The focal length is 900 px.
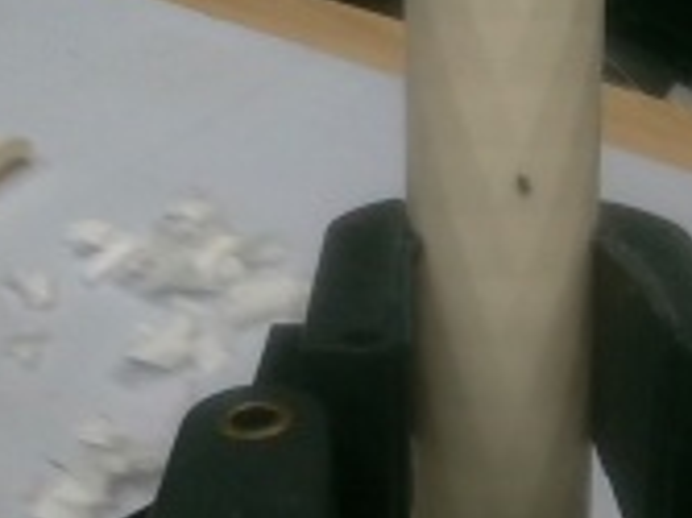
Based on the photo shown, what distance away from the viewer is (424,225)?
0.093 meters

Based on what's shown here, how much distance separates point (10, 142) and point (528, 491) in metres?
0.382

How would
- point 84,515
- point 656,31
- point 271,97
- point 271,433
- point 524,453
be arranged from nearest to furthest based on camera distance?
point 271,433 < point 524,453 < point 84,515 < point 271,97 < point 656,31

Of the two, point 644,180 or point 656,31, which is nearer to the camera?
point 644,180

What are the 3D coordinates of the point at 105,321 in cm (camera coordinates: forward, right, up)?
(35.6, -9.1, -2.4)

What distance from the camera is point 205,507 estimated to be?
6.3 cm

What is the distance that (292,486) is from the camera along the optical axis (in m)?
0.065

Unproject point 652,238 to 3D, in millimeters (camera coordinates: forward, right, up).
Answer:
(90, 32, 2)

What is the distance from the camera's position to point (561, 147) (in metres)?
0.088

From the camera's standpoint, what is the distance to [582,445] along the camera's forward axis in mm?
95

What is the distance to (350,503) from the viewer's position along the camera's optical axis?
7.9 centimetres

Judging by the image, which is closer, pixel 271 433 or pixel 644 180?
pixel 271 433

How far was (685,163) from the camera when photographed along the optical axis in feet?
1.541

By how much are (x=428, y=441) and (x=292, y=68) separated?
1.439 ft

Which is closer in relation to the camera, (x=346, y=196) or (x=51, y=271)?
(x=51, y=271)

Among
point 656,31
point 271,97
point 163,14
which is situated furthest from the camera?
point 656,31

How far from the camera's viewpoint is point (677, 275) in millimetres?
83

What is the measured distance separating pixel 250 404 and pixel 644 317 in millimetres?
36

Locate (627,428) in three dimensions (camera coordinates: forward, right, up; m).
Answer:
(0.083, 0.027, -0.016)

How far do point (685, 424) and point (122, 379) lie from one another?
0.281 meters

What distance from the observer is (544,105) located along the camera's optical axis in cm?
8.7

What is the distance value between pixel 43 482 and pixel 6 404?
1.55 inches

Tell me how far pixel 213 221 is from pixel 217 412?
0.332 m
